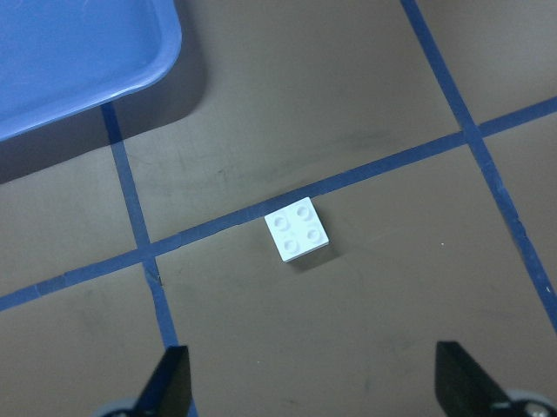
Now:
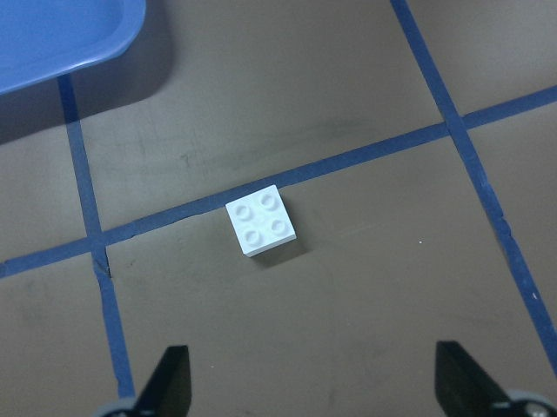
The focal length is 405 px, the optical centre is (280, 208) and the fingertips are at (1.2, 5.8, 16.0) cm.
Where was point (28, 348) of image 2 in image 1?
[91, 351]
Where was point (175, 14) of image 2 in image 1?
[205, 35]
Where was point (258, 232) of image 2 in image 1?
[295, 241]
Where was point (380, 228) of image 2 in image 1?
[405, 232]
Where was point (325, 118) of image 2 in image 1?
[351, 131]
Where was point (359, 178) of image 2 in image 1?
[384, 186]
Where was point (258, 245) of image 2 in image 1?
[296, 252]
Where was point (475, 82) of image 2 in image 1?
[489, 91]
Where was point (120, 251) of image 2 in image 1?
[168, 261]
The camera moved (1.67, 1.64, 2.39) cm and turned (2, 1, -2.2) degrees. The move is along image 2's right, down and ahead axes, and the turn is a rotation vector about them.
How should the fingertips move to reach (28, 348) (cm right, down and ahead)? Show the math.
Match in image 1: (91, 351)
Lens distortion: small
Corrected for the turn = (91, 351) rotated by (-2, -1, 2.2) degrees = (74, 361)
Disparity in x = 74 − 28 = 46 px
Pixels from centre = 74 − 280 = -206 px
Depth = (focal length × move right − pixels from centre × move ahead) ÷ disparity = (405 × 1.67 − (-206) × 2.39) ÷ 46 = (676.35 − (-492.34)) ÷ 46 = 1168.69 ÷ 46 = 25.4 cm
Right of the camera ≈ -15.9 cm
Down from the camera ≈ 8.9 cm
From the fingertips = (right, down, depth) − fingertips = (-15.9, 8.9, 25.4) − (1.2, 5.8, 16.0) = (-17.1, 3.1, 9.4) cm
Between the fingers? no
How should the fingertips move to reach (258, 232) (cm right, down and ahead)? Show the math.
Match in image 1: (295, 241)
Lens distortion: small
Corrected for the turn = (295, 241) rotated by (-2, -1, 2.2) degrees = (286, 256)
Disparity in x = 286 − 258 = 28 px
Pixels from centre = 286 − 280 = 6 px
Depth = (focal length × move right − pixels from centre × move ahead) ÷ disparity = (405 × 1.67 − 6 × 2.39) ÷ 28 = (676.35 − 14.34) ÷ 28 = 662.01 ÷ 28 = 23.6 cm
Right of the camera = (x − centre x) × depth ÷ focal length = (258 − 280) × 23.6 ÷ 405 = -1.3 cm
Down from the camera = (y − centre y) × depth ÷ focal length = (232 − 208) × 23.6 ÷ 405 = 1.4 cm
From the fingertips = (right, down, depth) − fingertips = (-1.3, 1.4, 23.6) − (1.2, 5.8, 16.0) = (-2.5, -4.4, 7.6) cm
Between the fingers? no
